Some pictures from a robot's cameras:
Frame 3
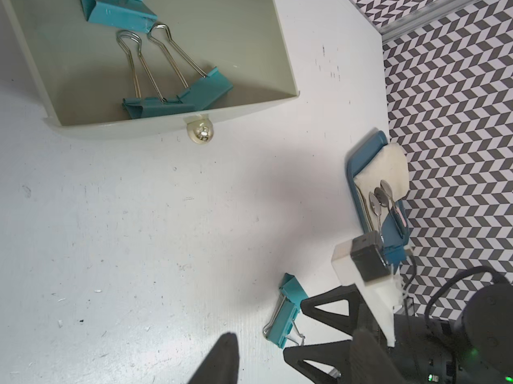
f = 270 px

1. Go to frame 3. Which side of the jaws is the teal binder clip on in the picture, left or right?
left
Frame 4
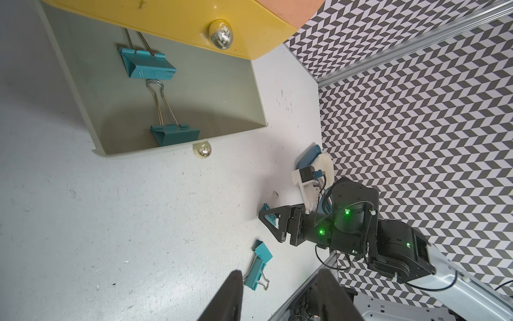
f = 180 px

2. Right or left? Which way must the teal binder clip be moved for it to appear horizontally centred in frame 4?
right
